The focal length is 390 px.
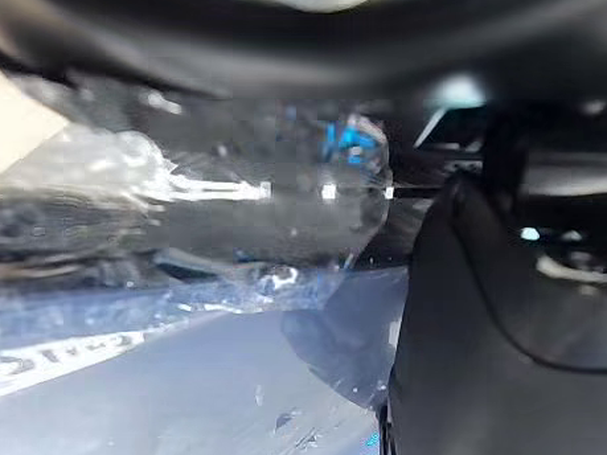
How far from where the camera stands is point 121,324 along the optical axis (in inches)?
2.50

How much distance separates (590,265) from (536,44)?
22 mm

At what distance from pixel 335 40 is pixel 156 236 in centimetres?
4.0

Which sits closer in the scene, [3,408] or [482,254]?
[482,254]

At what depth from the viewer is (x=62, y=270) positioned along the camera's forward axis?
0.185ft

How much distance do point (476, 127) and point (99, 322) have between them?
6.1 centimetres

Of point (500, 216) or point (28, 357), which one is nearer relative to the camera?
point (500, 216)

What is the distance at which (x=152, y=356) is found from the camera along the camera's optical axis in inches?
2.78

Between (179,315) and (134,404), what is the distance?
24mm

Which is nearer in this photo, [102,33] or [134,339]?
[102,33]

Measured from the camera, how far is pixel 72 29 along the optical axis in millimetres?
42

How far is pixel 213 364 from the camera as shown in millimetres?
78

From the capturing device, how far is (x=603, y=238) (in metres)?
0.036

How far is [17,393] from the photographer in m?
0.066

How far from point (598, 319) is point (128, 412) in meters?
0.079

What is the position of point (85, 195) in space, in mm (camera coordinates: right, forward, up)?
(-31, 59, 4)

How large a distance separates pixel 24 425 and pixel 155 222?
0.043 meters

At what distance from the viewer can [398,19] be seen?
3.8 cm

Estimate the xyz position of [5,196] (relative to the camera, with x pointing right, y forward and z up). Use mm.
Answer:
(-41, 58, 4)

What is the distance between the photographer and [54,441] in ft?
0.239

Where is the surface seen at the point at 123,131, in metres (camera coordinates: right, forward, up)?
(-0.024, 0.056, 0.012)
